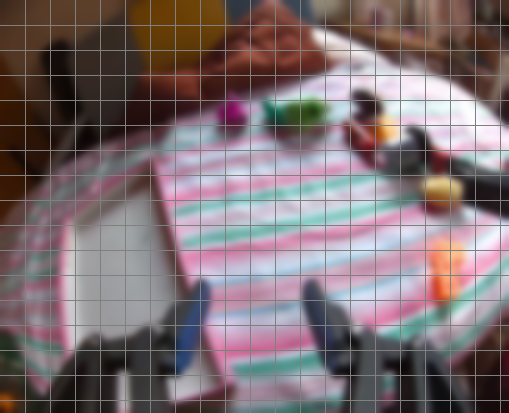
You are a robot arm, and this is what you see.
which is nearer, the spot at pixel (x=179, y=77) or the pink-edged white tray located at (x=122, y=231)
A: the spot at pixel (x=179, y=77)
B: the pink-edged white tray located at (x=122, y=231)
B
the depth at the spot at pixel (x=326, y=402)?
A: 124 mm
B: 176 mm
A
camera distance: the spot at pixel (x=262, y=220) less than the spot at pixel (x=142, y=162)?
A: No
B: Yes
B
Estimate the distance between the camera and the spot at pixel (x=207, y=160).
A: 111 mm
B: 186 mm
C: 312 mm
C
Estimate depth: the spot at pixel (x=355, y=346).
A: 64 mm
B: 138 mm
A
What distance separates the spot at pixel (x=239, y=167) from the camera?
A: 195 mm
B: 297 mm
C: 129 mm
B
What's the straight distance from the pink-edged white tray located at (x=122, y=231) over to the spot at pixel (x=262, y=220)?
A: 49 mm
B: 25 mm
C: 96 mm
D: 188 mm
D
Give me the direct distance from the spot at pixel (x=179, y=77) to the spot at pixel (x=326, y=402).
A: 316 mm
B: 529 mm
B
